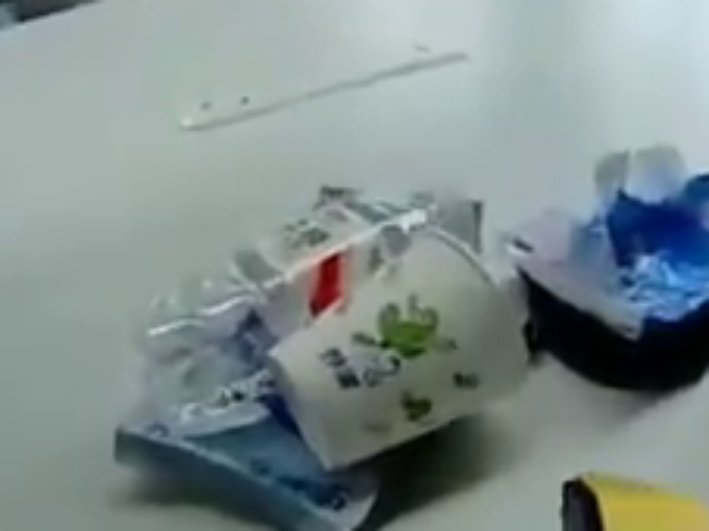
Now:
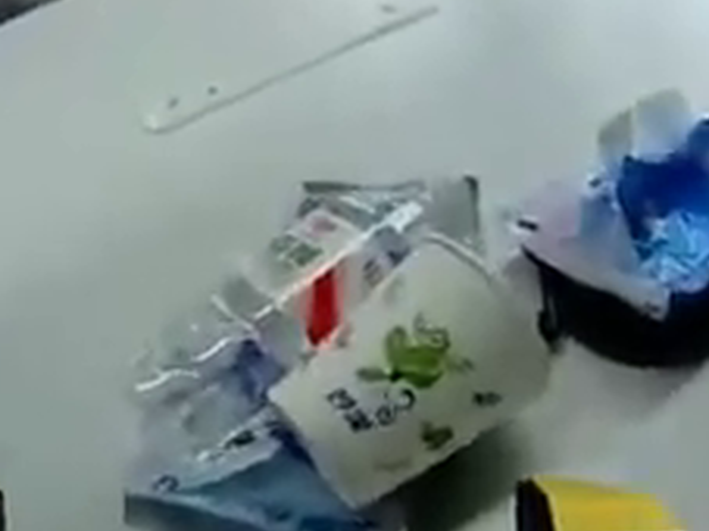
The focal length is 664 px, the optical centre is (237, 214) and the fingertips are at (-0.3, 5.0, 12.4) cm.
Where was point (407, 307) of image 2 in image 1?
[403, 288]
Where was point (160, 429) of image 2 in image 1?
[161, 380]
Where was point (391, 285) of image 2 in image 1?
[391, 270]
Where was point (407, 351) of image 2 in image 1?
[399, 325]
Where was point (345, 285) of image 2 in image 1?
[350, 266]
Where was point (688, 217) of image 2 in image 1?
[673, 258]
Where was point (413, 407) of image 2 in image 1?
[398, 373]
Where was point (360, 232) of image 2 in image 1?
[369, 226]
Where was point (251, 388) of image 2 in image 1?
[249, 352]
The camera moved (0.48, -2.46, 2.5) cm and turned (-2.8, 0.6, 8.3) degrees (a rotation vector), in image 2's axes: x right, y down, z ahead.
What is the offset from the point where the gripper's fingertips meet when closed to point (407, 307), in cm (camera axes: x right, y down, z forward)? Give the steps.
In image 1: (403, 288)
Lens distortion: small
With the camera's turn undone = (403, 288) rotated by (2.8, -0.6, -8.3) degrees = (402, 231)
Parallax in y = 231 − 307 = -76 px
Pixels from centre = 231 − 214 = 17 px
Depth = (focal length × move down − pixels from centre × move ahead) ÷ parallax = (664 × (-2.46) − 17 × 2.5) ÷ (-76) = (-1633.44 − 42.5) ÷ (-76) = -1675.94 ÷ (-76) = 22.1 cm
Right of the camera ≈ 5.8 cm
Down from the camera ≈ 3.2 cm
From the fingertips = (right, down, depth) − fingertips = (5.8, 3.2, 22.1) − (-0.3, 5.0, 12.4) = (6.1, -1.8, 9.7) cm
Would closing now pinch that exact spot? no
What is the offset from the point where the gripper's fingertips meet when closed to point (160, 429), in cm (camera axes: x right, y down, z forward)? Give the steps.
In image 1: (161, 380)
Lens distortion: small
With the camera's turn undone = (161, 380) rotated by (2.8, -0.6, -8.3) degrees = (177, 356)
Parallax in y = 356 − 429 = -73 px
Pixels from centre = 356 − 214 = 142 px
Depth = (focal length × move down − pixels from centre × move ahead) ÷ parallax = (664 × (-2.46) − 142 × 2.5) ÷ (-73) = (-1633.44 − 355) ÷ (-73) = -1988.44 ÷ (-73) = 27.2 cm
Right of the camera ≈ -3.3 cm
Down from the camera ≈ 9.2 cm
From the fingertips = (right, down, depth) − fingertips = (-3.3, 9.2, 27.2) − (-0.3, 5.0, 12.4) = (-3.0, 4.2, 14.8) cm
Would closing now pinch that exact spot? no
